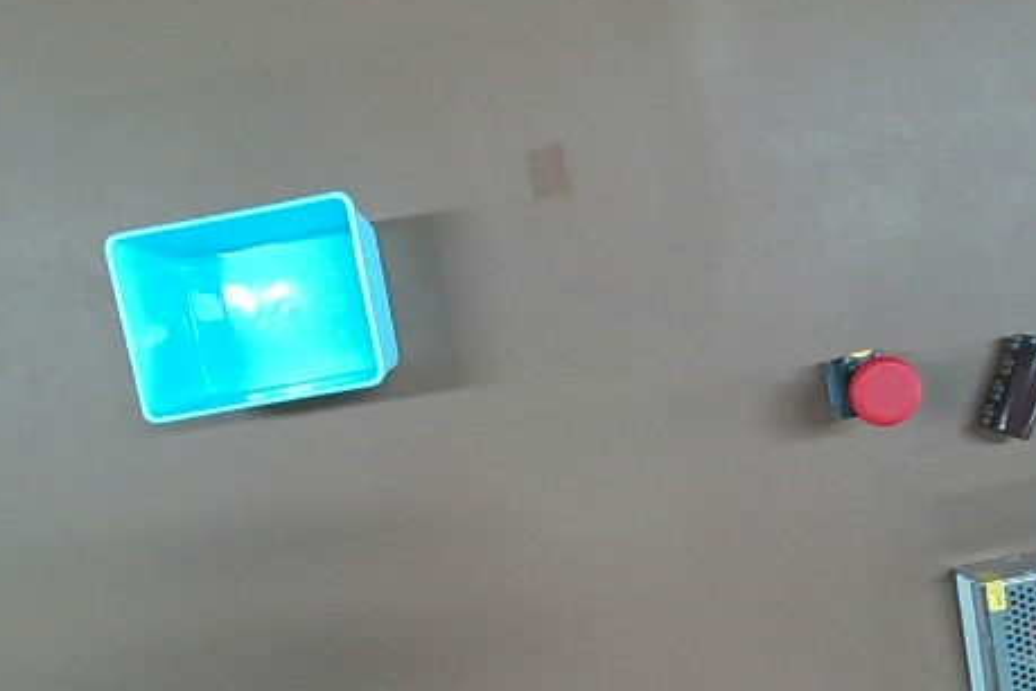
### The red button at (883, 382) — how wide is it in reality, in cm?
I'd estimate 4.0 centimetres.

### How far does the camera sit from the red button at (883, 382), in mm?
About 476 millimetres.

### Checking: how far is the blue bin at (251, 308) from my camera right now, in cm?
Depth: 56.3 centimetres.

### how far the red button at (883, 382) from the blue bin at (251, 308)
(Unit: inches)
The distance is about 15.3 inches.

